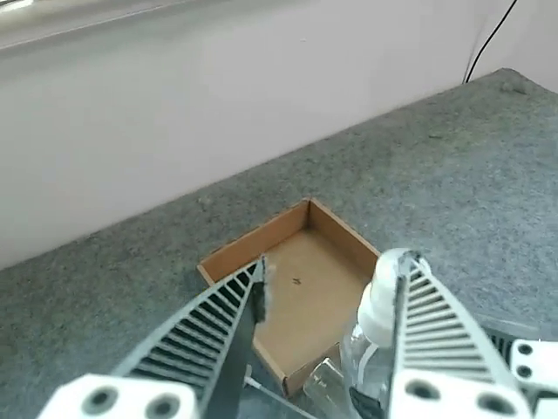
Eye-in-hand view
* **the plain pale wall at <175, 105> depth value:** 47.5 centimetres
* **the surface at <441, 79> range from camera:** 67.2 centimetres
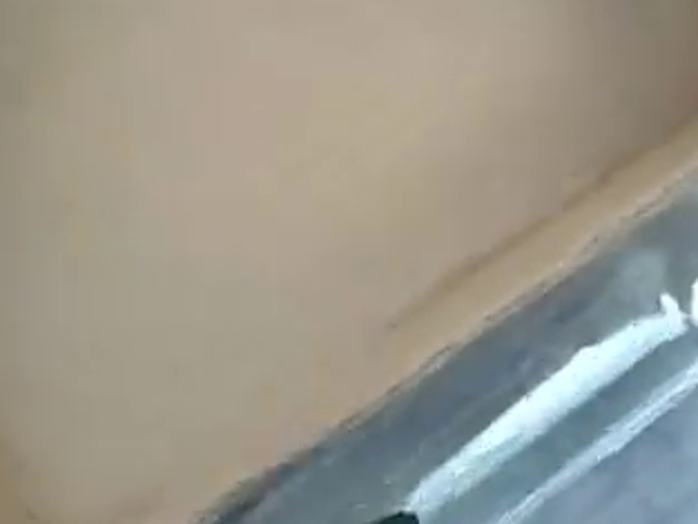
* **the cardboard box at <226, 114> depth value:** 16.0 centimetres
* **the surface at <413, 480> range from camera:** 16.2 centimetres
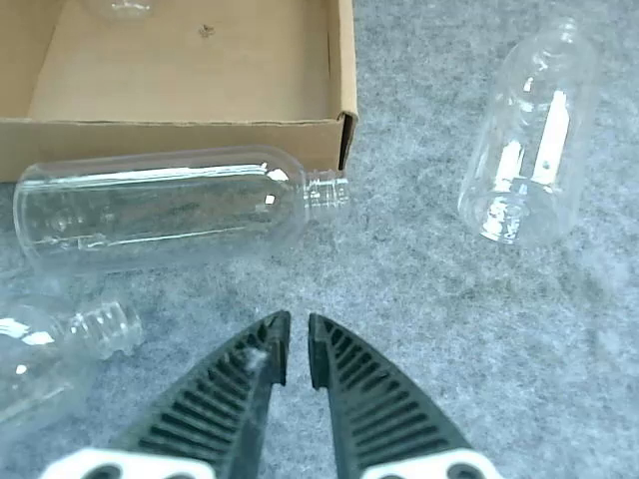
* **the uncapped bottle at <161, 214> depth value:** 16.2 centimetres
* **the surface at <289, 196> range from camera:** 16.0 centimetres
